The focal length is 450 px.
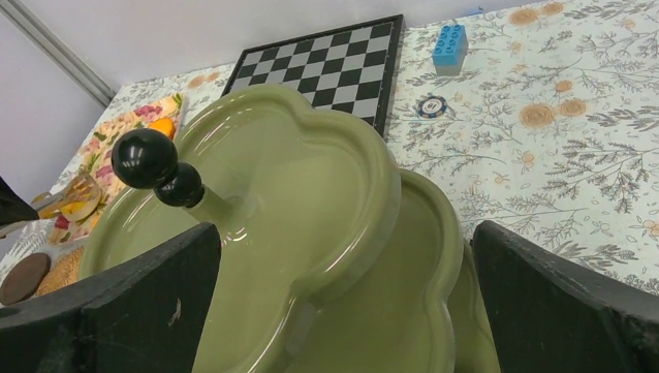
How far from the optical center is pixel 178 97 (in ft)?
2.84

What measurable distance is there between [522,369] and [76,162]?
946mm

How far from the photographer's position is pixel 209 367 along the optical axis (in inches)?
8.43

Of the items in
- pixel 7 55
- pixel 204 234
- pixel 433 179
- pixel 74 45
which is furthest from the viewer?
pixel 74 45

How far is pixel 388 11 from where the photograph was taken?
0.73 m

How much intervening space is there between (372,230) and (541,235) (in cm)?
30.2

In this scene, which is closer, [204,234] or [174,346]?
[174,346]

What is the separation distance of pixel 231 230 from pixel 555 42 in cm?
53.5

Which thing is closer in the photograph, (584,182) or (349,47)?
(584,182)

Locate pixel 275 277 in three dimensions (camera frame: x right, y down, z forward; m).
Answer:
(-0.027, 0.045, 0.225)

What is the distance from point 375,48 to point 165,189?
1.795 ft

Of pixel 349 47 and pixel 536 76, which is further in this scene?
pixel 349 47

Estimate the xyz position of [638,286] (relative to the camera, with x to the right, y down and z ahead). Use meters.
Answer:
(0.269, 0.087, 0.376)

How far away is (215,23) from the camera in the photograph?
81.9 centimetres

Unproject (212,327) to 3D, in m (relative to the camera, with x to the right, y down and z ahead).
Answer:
(-0.058, 0.070, 0.227)

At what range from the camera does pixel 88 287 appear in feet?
0.30

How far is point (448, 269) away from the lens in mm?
300

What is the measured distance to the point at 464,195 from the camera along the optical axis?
49.9cm

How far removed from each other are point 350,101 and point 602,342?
587mm

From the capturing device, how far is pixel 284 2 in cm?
75.4

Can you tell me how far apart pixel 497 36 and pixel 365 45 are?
202 millimetres

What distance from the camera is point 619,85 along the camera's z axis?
0.50 metres

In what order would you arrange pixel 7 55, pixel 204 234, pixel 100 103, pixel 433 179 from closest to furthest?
pixel 204 234 → pixel 433 179 → pixel 7 55 → pixel 100 103
